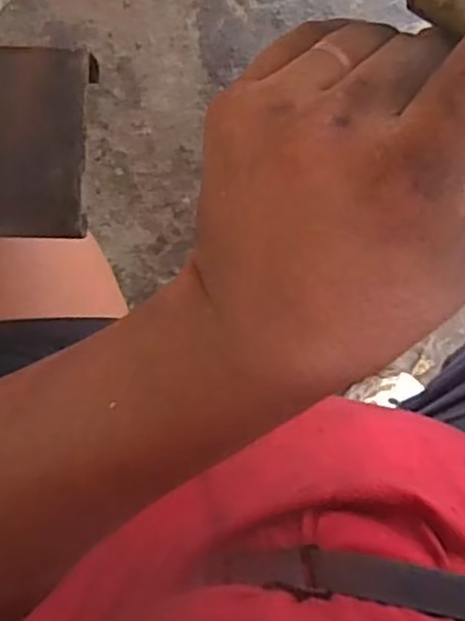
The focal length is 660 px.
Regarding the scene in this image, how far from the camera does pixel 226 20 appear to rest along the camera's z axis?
0.79 meters

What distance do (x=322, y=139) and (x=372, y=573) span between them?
23.3 cm

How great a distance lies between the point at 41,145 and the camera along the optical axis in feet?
1.03

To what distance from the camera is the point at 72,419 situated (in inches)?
9.67

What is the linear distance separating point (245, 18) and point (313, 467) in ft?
2.00

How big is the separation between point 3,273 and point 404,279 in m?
0.32

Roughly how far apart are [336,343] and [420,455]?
0.711 ft

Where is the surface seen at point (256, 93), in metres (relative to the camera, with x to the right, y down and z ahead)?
(0.007, -0.066, 0.192)

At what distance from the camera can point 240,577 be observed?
327 mm

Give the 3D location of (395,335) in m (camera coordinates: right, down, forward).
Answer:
(0.046, 0.005, 0.202)

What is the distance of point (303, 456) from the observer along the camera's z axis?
0.38 metres

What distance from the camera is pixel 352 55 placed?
0.635ft

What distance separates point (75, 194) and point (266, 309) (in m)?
0.16

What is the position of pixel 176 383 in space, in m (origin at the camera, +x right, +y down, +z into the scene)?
(-0.020, 0.022, 0.234)

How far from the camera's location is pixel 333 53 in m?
0.20

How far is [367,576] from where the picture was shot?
33.9 cm

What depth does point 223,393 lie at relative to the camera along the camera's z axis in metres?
0.23
